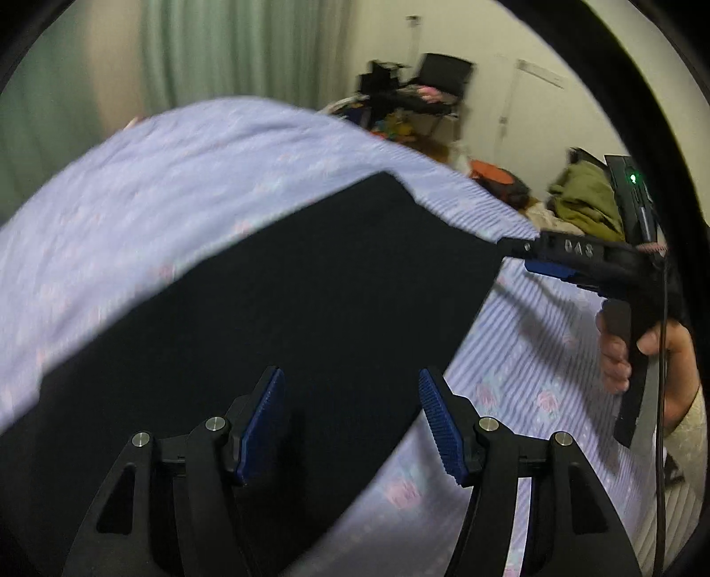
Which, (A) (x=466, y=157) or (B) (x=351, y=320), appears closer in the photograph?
(B) (x=351, y=320)

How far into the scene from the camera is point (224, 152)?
0.35 m

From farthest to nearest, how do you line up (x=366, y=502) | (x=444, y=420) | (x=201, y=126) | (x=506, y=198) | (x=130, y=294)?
(x=506, y=198)
(x=201, y=126)
(x=130, y=294)
(x=366, y=502)
(x=444, y=420)

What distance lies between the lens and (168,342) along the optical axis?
15.4 centimetres

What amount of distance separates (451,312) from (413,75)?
216.7cm

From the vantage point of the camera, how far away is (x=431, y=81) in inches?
55.58

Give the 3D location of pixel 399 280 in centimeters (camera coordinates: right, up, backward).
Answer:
(3.8, 1.7, -21.6)

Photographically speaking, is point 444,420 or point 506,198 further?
point 506,198

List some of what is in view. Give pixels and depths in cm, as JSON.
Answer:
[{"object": "pants", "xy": [275, 302], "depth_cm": 18.8}]

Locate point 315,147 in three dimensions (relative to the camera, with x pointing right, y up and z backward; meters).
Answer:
(-0.058, 0.249, -0.389)

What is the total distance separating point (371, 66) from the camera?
1370 millimetres

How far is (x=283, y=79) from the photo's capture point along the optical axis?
1462 millimetres

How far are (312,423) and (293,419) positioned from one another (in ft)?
0.04

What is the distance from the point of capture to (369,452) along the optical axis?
0.14m

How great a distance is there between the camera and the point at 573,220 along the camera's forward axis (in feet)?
3.23

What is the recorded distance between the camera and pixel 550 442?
6.1 cm

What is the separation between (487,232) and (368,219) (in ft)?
0.48
